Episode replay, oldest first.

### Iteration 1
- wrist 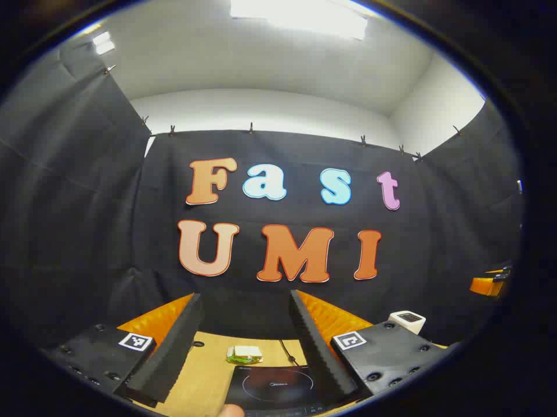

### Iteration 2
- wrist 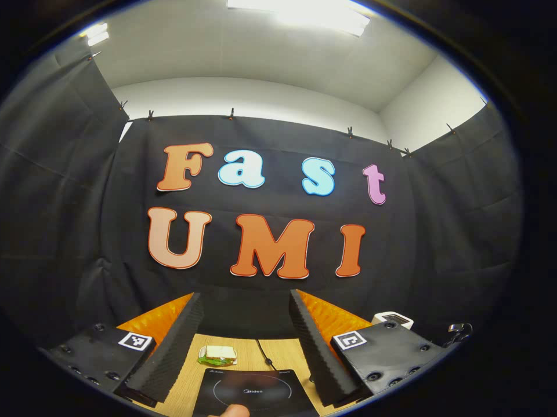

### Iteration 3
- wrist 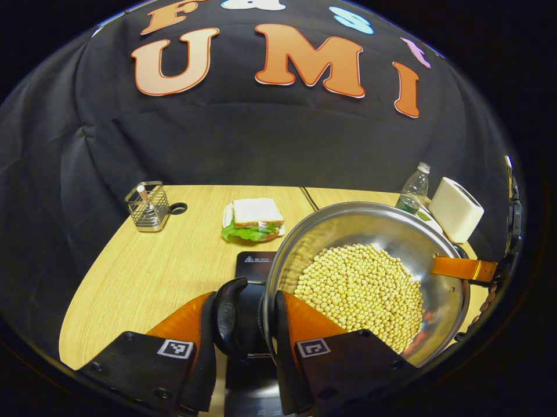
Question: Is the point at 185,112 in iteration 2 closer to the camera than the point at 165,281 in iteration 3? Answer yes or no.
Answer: No

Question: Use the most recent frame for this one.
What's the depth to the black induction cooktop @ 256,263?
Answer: 28.2 centimetres

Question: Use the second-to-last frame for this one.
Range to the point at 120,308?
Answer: 51.8 centimetres

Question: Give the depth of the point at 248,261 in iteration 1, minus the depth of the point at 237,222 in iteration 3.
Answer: 46.9 centimetres

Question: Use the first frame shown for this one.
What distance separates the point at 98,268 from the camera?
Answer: 45.4 centimetres

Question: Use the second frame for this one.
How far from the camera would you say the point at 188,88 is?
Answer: 190.9 centimetres

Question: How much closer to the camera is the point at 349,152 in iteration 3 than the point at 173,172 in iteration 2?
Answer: 22.8 centimetres

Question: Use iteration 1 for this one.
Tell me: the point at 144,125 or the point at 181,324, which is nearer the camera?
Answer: The point at 181,324

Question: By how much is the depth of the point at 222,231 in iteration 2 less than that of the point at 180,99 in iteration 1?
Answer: 136.6 centimetres

